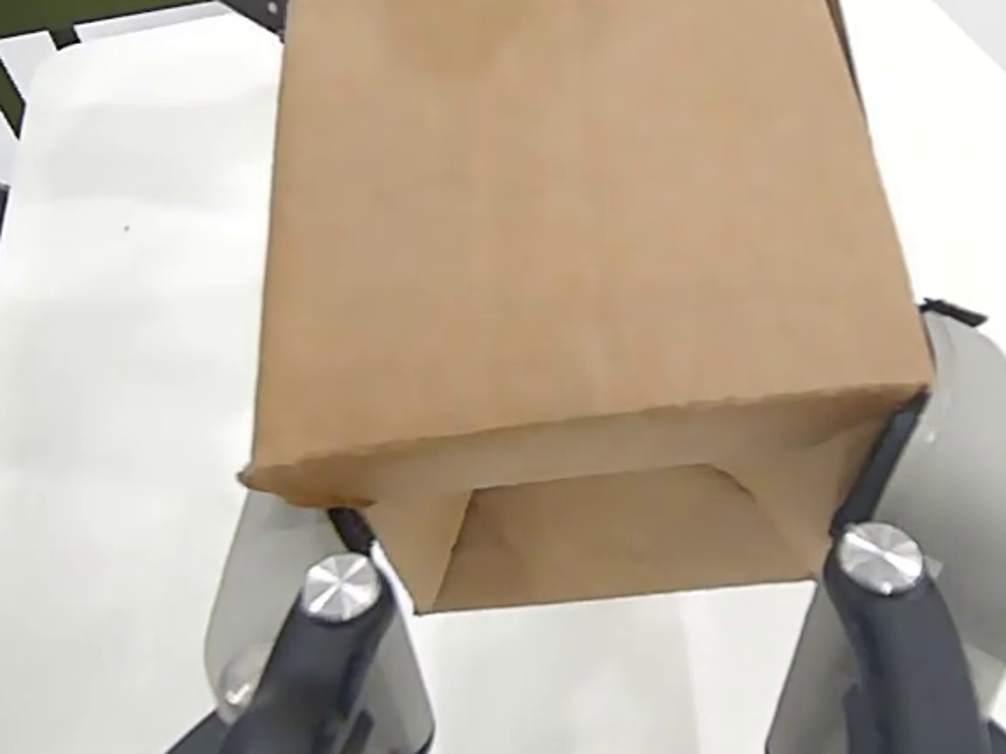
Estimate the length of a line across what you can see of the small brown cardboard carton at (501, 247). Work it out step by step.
Actual span ≈ 7.3 cm
Edge pixels: (265, 270), (888, 210)
Span in the image = √((888 - 265)² + (270 - 210)²) = 626 px
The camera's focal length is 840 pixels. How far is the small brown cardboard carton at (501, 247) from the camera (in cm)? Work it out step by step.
Distance = focal length × actual span / span in the image = 840 × 7.3 / 626 = 9.8 cm
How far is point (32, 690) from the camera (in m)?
0.30
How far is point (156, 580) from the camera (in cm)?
33.1
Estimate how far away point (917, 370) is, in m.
0.09
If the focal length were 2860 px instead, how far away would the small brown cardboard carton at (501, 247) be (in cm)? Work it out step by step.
Distance = focal length × actual span / span in the image = 2860 × 7.3 / 626 = 33.4 cm
